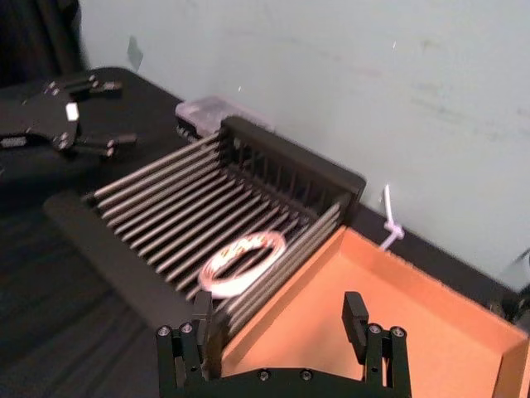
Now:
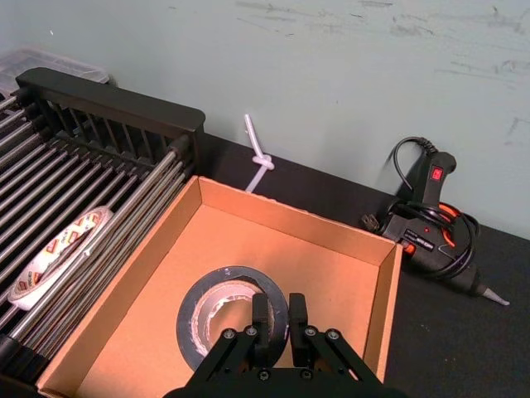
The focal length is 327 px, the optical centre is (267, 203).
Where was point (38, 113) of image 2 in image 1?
[225, 147]
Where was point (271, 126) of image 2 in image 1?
[408, 200]
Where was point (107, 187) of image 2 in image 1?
[264, 217]
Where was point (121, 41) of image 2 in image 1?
[296, 106]
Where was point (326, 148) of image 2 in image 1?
[457, 232]
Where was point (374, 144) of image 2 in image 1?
[510, 240]
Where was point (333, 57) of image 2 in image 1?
[490, 159]
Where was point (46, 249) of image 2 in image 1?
[221, 254]
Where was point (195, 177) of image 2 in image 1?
[343, 228]
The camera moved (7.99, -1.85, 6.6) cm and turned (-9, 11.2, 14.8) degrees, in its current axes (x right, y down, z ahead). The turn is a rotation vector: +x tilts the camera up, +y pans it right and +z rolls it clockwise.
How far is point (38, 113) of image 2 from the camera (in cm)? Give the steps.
Match in image 1: (225, 147)
Lens distortion: small
Without the rotation = (225, 147) rotated by (9, -11.2, -14.8) degrees = (134, 111)
Disparity in x = 134 - 38 = 96 px
Pixels from centre = 134 - 267 = -133 px
Depth = (focal length * move right - pixels from centre * move ahead) / disparity = (327 * 7.99 - (-133) * 6.6) / 96 = (2612.73 - (-877.8)) / 96 = 3490.53 / 96 = 36.4 cm
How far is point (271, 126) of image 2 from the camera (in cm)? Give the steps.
Match in image 1: (408, 200)
Lens distortion: small
Without the rotation = (408, 200) rotated by (9, -11.2, -14.8) degrees = (328, 124)
Disparity in x = 328 - 271 = 57 px
Pixels from centre = 328 - 267 = 61 px
Depth = (focal length * move right - pixels from centre * move ahead) / disparity = (327 * 7.99 - 61 * 6.6) / 57 = (2612.73 - 402.6) / 57 = 2210.13 / 57 = 38.8 cm
